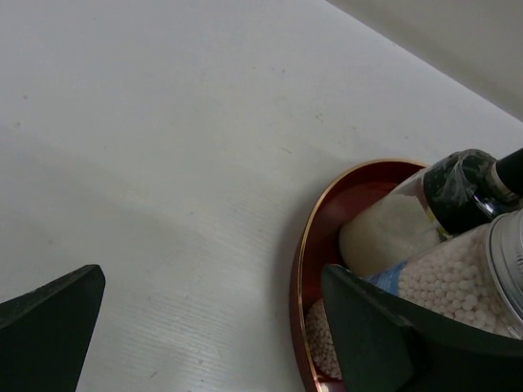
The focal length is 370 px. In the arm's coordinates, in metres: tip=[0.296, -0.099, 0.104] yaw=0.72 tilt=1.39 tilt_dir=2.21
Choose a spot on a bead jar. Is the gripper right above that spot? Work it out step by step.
Bead jar: pixel (474, 278)
Going straight down, the gripper lands at: (154, 326)
Error right in the image ≈ 0.099 m
Error up in the image ≈ -0.003 m
Image right, in the arm's axes = (cos(yaw), sin(yaw)) = (cos(0.72), sin(0.72)) = (0.752, 0.659)
Image up, in the arm's axes = (-sin(yaw), cos(yaw)) = (-0.659, 0.752)
Move = error right × image right + error up × image up = 0.099 × (0.752, 0.659) + (-0.003) × (-0.659, 0.752) = (0.076, 0.063) m
Goal = tip + move = (0.296, -0.099) + (0.076, 0.063) = (0.372, -0.036) m
Distance to move = √(0.076² + 0.063²) = 0.099 m
Lined up (within 0.02 m)? 0.099 ≥ 0.02, so no
